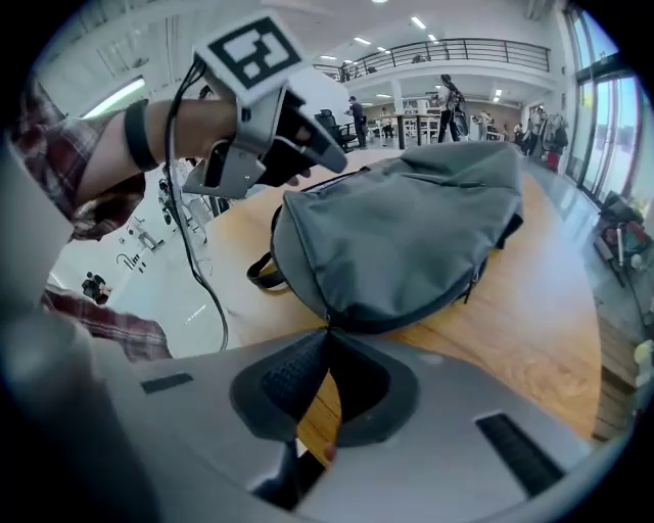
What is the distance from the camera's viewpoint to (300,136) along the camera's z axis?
0.446 feet

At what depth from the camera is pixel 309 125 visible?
0.425 feet

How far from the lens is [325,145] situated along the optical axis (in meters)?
0.15

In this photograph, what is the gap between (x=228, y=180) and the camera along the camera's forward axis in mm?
127

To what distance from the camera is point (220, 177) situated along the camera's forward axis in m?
0.12

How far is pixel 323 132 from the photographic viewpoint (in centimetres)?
14.1

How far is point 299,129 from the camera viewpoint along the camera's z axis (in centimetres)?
13.1

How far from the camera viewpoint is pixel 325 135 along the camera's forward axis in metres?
0.14
